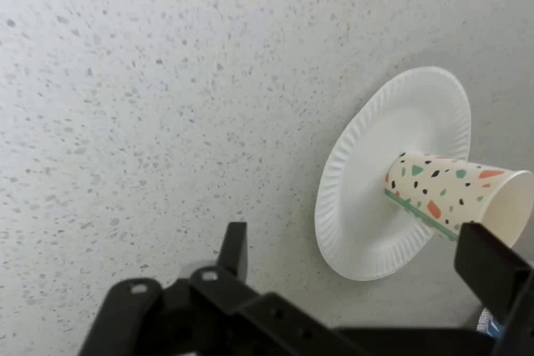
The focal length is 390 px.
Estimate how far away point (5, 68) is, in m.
0.197
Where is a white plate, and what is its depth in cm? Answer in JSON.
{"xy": [361, 207], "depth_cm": 39.8}
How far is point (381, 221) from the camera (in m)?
0.425
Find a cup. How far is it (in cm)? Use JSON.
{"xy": [439, 191], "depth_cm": 33.9}
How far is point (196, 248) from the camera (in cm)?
30.1
